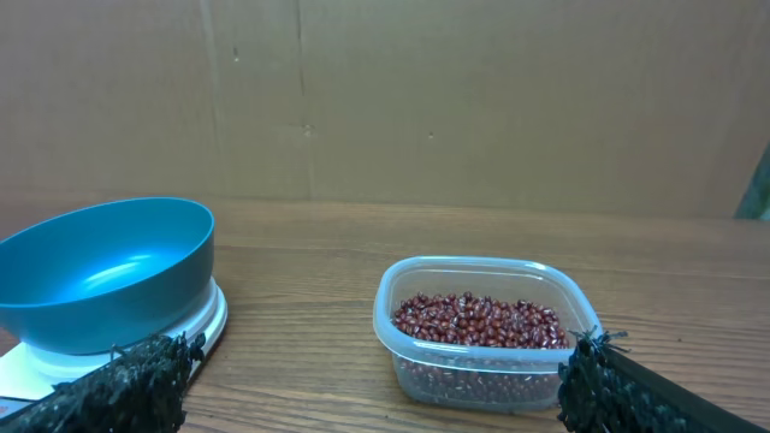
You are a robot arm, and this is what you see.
In which direction and by how much should the end effector translate sideways to align with the blue bowl seen at (107, 271) (m)? Roughly is fine. Just the number. Count right as positive.
=> -0.27
distance from camera to the blue bowl seen at (107, 271) (m)? Roughly is fine. Just the number.
=> 0.37
